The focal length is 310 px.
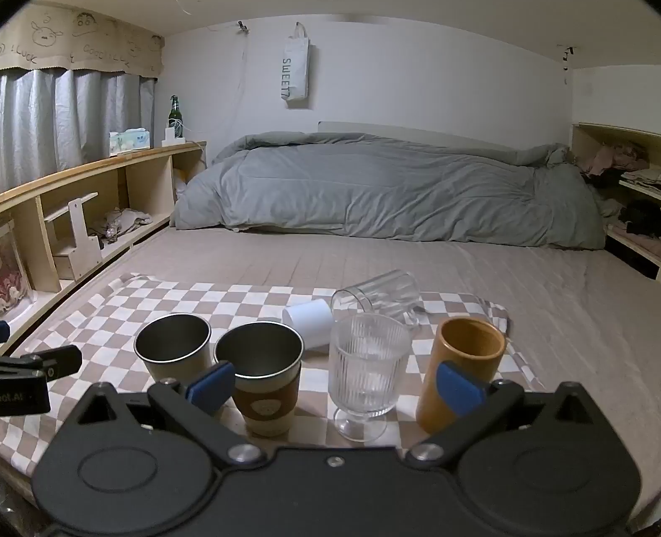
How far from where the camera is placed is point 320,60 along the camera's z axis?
1237mm

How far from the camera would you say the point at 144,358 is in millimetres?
247

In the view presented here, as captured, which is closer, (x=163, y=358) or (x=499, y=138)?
(x=163, y=358)

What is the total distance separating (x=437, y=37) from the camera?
3.778 ft

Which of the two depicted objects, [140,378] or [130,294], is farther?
[130,294]

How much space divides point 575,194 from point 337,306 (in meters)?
1.364

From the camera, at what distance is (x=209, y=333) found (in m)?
0.289

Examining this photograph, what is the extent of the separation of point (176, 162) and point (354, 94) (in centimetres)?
92.1

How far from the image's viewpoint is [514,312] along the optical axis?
0.663 m

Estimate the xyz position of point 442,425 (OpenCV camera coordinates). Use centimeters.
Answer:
(11.8, 16.3, 28.3)

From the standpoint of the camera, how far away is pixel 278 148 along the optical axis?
1278mm

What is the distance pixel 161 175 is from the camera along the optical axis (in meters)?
1.126

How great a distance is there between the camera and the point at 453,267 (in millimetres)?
902

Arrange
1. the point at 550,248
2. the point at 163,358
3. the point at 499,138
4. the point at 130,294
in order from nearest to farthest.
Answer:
the point at 163,358 → the point at 130,294 → the point at 550,248 → the point at 499,138

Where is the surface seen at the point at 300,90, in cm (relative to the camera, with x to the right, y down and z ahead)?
(-13.8, -79.3, 122.3)

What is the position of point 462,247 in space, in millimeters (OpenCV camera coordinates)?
(478, -79, 1061)

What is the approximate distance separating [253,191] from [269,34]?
849 mm

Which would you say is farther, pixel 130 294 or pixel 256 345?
pixel 130 294

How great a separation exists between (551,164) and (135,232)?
1937 mm

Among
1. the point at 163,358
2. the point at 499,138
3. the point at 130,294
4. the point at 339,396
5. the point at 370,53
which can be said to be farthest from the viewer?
the point at 499,138

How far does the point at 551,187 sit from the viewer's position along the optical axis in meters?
1.188

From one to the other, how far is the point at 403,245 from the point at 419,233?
0.098m

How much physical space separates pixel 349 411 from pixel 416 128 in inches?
55.24
